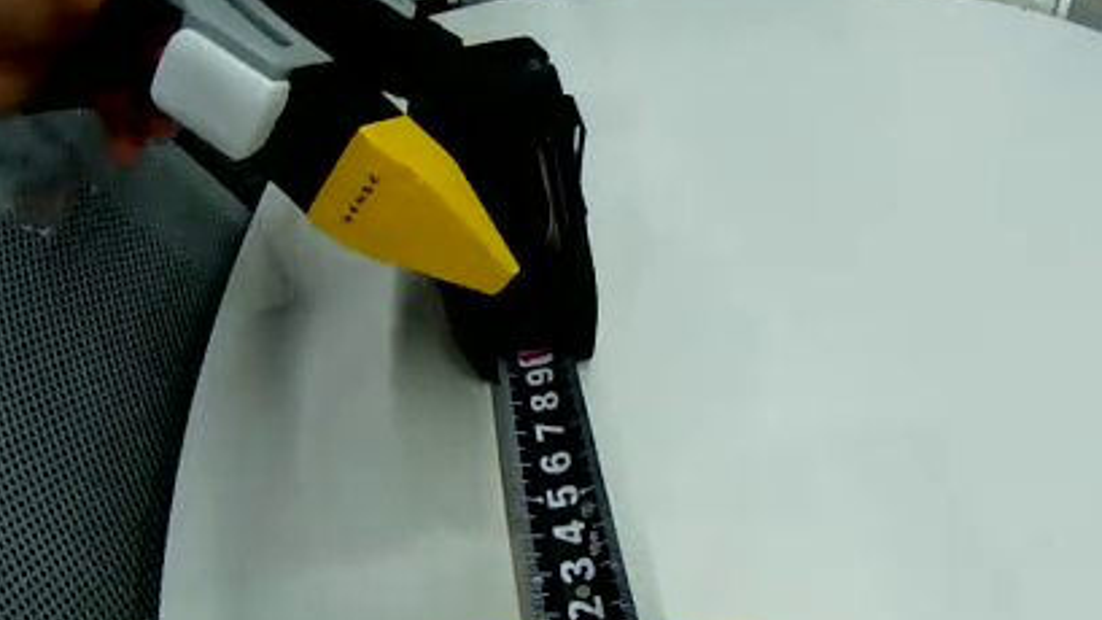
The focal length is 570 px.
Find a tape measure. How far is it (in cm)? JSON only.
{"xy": [575, 583], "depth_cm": 12.5}
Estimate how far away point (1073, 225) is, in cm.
21.6
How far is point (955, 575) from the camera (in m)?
0.129
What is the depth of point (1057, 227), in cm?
21.4
